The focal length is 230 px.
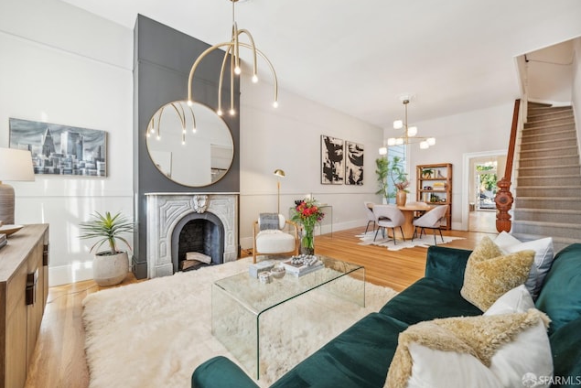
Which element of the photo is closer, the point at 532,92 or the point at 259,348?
the point at 259,348

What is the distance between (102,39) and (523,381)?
4420mm

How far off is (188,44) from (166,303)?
3280mm

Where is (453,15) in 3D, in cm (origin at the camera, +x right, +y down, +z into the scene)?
(190, -209, 273)

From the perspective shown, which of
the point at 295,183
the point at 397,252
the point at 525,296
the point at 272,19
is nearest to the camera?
the point at 525,296

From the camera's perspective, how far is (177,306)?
218cm

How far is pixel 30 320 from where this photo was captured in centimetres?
137

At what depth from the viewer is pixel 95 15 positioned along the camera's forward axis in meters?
2.87

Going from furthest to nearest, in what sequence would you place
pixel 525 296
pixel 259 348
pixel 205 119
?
pixel 205 119 → pixel 259 348 → pixel 525 296

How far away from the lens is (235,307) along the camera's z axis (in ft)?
6.07

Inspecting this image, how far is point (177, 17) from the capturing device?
2909 mm

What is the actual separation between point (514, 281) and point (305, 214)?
200cm

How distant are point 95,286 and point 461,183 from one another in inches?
301

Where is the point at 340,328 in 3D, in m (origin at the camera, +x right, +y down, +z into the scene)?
(0.39, 1.05, 1.84)

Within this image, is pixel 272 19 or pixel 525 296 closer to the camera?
pixel 525 296

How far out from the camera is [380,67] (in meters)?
3.86

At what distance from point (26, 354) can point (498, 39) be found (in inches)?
216

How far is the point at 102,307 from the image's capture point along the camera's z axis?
2.12 metres

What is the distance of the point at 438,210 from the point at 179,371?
458 centimetres

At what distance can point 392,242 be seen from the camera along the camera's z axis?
15.5 feet

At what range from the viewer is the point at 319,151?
558cm

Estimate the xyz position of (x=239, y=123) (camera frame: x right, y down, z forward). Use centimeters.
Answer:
(-82, -114, 377)
